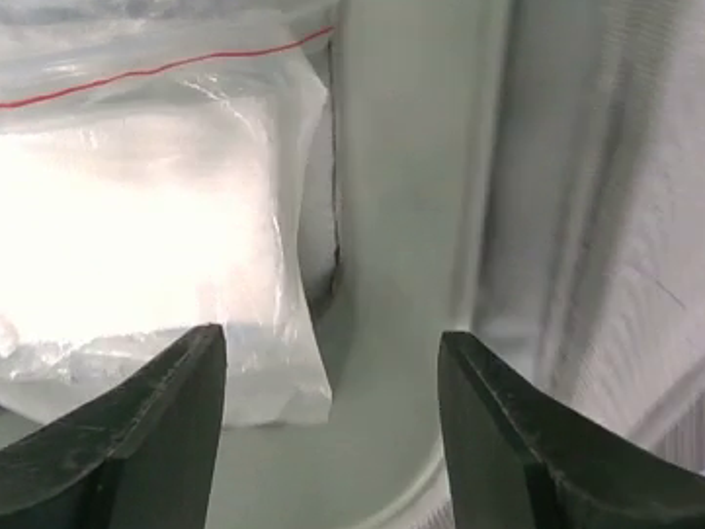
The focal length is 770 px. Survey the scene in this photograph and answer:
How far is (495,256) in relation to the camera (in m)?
0.15

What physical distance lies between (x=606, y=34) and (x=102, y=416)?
8.8 cm

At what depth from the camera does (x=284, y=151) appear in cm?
18.5

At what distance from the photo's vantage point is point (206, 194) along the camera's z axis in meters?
0.18

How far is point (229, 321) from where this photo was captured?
0.20 m

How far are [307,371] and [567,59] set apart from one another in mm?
120

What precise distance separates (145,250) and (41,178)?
2.9 cm

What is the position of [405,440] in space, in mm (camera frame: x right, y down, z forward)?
(12, 40, 177)

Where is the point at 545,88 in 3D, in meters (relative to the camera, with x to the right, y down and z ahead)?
(0.030, -0.028, 0.121)

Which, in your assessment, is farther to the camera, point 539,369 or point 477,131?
point 539,369

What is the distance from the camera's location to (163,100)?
16.5cm

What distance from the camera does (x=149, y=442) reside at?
0.09 meters

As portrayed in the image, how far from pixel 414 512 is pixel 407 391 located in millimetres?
29

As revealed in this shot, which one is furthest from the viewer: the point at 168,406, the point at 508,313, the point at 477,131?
the point at 508,313

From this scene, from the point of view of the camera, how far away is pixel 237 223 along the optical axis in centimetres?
18.5

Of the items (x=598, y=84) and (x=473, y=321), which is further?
(x=473, y=321)

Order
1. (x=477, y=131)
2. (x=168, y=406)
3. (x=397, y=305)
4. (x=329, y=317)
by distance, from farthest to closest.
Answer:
(x=329, y=317) > (x=397, y=305) > (x=477, y=131) > (x=168, y=406)

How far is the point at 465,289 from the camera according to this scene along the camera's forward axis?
147 mm

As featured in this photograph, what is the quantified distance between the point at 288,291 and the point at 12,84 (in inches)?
3.26

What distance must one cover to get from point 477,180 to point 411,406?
0.208ft

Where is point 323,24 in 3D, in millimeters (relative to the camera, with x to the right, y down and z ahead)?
(-7, -54, 172)

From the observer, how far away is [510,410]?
100 mm

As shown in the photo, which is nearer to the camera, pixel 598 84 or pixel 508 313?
pixel 598 84
